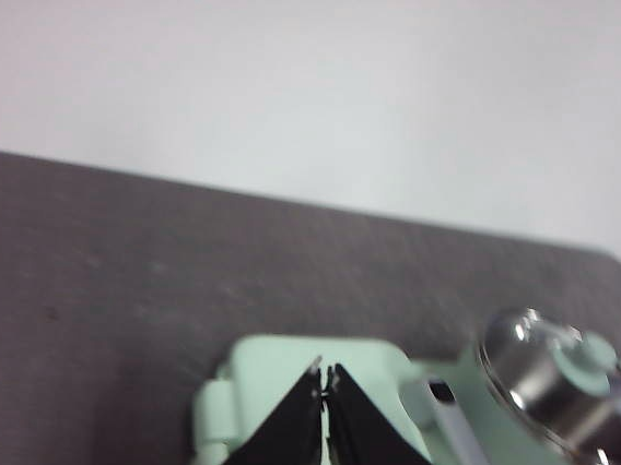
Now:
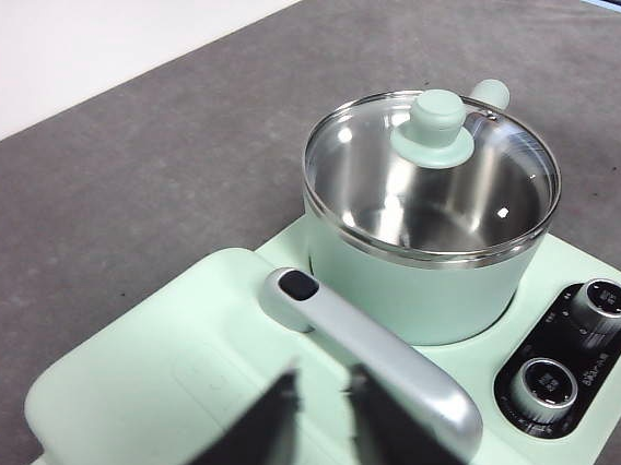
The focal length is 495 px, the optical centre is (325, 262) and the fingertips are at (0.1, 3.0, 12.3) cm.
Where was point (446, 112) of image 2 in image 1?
[603, 356]
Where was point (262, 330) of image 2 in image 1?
[392, 406]
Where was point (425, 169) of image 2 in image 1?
[566, 382]
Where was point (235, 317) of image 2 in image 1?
[377, 385]
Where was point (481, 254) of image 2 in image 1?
[576, 456]
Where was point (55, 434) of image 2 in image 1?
[247, 378]
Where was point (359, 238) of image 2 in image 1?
[499, 391]
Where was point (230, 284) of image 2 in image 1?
[384, 365]
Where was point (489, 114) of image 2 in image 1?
out of view
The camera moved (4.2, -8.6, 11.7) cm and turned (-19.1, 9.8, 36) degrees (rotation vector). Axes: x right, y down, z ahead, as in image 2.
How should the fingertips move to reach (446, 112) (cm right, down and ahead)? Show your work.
Same point in image 1: (603, 356)
Lens distortion: small
Without the rotation = (603, 356) rotated by (19.1, -9.8, -36) degrees = (467, 48)
Parallax in y = 48 - 112 = -64 px
Pixels from centre = 48 - 262 = -214 px
Depth = (focal length * move down - pixels from centre * move ahead) / parallax = (495 * (-8.6) - (-214) * 11.7) / (-64) = (-4257 - (-2503.8)) / (-64) = -1753.2 / (-64) = 27.4 cm
Right of the camera = (x - centre x) * depth / focal length = (446 - 325) * 27.4 / 495 = 6.7 cm
Down from the camera = (y - centre y) * depth / focal length = (112 - 262) * 27.4 / 495 = -8.3 cm
From the fingertips = (right, down, depth) - fingertips = (6.7, -8.3, 27.4) - (0.1, 3.0, 12.3) = (6.6, -11.3, 15.1) cm
Would closing now pinch that exact spot? no
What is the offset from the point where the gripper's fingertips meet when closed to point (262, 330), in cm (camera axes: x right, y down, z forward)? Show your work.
Same point in image 1: (392, 406)
Lens distortion: small
Without the rotation = (392, 406) rotated by (19.1, -9.8, -36) degrees = (330, 208)
Parallax in y = 208 - 330 = -122 px
Pixels from centre = 208 - 262 = -54 px
Depth = (focal length * move down - pixels from centre * move ahead) / parallax = (495 * (-8.6) - (-54) * 11.7) / (-122) = (-4257 - (-631.8)) / (-122) = -3625.2 / (-122) = 29.7 cm
Right of the camera = (x - centre x) * depth / focal length = (262 - 325) * 29.7 / 495 = -3.8 cm
Down from the camera = (y - centre y) * depth / focal length = (330 - 262) * 29.7 / 495 = 4.1 cm
From the fingertips = (right, down, depth) - fingertips = (-3.8, 4.1, 29.7) - (0.1, 3.0, 12.3) = (-3.9, 1.1, 17.4) cm
Would closing now pinch that exact spot? no
